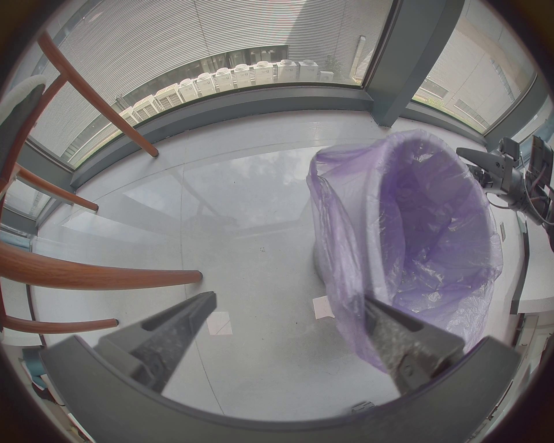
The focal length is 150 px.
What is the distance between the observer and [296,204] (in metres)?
0.340

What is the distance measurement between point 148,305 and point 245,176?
16.65 inches

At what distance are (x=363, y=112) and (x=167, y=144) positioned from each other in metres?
0.684

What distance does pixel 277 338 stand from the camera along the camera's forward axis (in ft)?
0.899

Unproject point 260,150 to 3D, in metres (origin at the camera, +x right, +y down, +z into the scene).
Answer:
(-0.045, -0.191, 0.375)

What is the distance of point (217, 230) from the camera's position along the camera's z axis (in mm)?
328

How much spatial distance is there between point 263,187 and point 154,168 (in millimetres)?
360

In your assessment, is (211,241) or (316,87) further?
(316,87)

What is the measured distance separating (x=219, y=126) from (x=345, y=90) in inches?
17.19

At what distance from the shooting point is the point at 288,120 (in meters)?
0.401

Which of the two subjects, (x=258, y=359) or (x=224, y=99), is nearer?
(x=258, y=359)

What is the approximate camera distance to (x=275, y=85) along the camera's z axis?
0.380m

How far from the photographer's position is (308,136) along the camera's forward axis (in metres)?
0.385

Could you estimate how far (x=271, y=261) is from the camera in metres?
0.312

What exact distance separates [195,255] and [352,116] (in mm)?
623

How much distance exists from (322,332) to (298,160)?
1.346ft

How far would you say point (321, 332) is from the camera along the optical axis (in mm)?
276

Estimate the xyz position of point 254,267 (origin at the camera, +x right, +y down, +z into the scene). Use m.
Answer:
(-0.047, 0.096, 0.309)

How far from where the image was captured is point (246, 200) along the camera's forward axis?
1.128ft

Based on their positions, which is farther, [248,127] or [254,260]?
[248,127]

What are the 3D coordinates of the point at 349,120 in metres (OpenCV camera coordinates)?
(0.234, -0.331, 0.404)
